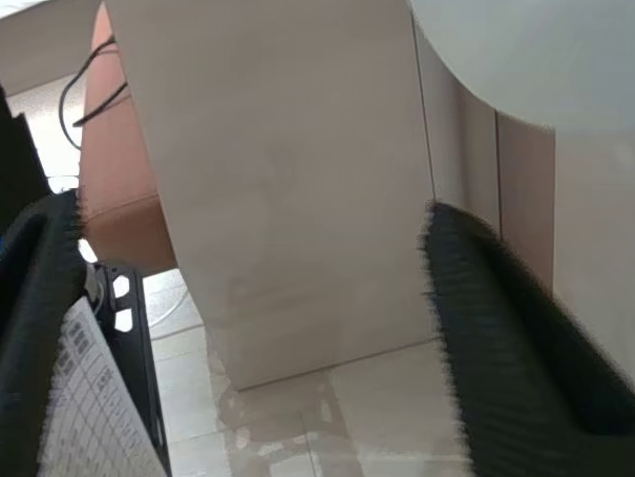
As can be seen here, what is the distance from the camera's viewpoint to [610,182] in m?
0.61

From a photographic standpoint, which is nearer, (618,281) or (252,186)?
(618,281)

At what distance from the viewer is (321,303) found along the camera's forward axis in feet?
3.74

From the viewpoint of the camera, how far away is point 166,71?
844 mm

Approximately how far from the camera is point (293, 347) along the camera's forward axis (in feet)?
3.88

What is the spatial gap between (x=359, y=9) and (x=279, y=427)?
686 millimetres

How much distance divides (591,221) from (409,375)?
55.4 cm

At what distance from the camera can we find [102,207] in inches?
40.34

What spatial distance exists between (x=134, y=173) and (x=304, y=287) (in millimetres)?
333

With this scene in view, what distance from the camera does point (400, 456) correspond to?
3.489 ft

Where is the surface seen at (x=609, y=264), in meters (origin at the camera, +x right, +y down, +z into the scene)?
(0.258, 0.024, 0.666)

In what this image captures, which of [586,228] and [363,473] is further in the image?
[363,473]

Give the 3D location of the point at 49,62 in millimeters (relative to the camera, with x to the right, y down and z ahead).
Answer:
(-840, -556, 2028)

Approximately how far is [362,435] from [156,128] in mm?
587

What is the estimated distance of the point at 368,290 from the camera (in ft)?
3.77

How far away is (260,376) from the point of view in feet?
4.04

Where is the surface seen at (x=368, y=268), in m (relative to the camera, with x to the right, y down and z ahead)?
(0.079, 0.049, 1.139)

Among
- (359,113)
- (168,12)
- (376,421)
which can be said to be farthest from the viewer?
(376,421)

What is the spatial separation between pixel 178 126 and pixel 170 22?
0.14m

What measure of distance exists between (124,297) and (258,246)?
1.367 ft

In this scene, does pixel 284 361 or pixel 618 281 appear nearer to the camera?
pixel 618 281

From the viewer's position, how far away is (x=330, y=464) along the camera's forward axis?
1085mm

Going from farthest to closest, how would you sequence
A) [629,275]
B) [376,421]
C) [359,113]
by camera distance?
[376,421] → [359,113] → [629,275]
